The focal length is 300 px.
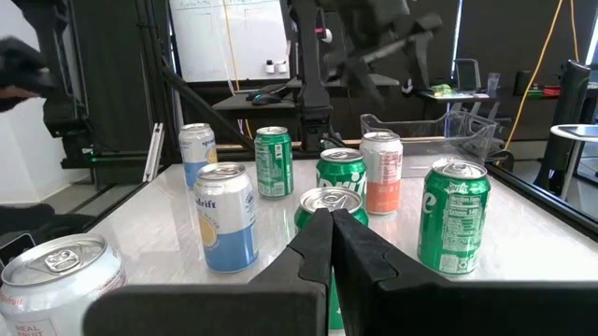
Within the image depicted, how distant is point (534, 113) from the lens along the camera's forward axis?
116.46 inches

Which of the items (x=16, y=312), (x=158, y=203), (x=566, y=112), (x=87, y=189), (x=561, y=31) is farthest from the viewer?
(x=87, y=189)

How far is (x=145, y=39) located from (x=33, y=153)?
2898 mm

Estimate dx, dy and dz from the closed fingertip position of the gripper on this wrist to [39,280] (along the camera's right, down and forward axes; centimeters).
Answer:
(-17.1, 4.9, 7.1)

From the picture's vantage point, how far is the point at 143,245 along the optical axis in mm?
427

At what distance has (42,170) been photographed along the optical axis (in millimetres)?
2822

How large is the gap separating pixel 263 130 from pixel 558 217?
0.495 metres

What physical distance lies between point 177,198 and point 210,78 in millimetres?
2954

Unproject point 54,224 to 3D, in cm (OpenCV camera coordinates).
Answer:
(-37.4, 8.3, 44.6)

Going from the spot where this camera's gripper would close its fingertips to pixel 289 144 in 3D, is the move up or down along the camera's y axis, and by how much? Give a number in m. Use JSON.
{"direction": "up", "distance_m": 0.063}

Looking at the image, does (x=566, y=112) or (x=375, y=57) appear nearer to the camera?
(x=375, y=57)

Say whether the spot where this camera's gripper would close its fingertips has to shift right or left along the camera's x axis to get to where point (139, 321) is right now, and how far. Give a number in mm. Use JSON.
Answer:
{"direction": "left", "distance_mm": 30}

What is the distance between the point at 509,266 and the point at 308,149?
19.30 inches

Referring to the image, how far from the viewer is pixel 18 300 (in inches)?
6.94

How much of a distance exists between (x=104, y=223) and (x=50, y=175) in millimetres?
3253

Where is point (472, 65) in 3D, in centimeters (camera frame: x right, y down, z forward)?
(159.0, -98.6, 285.4)

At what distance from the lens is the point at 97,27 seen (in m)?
2.317

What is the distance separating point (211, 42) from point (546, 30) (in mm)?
3159

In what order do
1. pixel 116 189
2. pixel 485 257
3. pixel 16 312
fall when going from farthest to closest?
pixel 116 189
pixel 485 257
pixel 16 312

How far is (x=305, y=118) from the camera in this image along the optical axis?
715 mm

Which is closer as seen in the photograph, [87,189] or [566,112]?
[566,112]

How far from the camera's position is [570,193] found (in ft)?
8.039

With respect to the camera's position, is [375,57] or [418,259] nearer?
[418,259]

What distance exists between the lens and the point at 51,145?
294.5cm

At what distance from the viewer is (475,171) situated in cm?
31.9

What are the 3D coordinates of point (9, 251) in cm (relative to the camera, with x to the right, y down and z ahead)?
(-34.5, 9.6, 35.0)

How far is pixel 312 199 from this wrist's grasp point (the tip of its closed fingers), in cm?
14.6
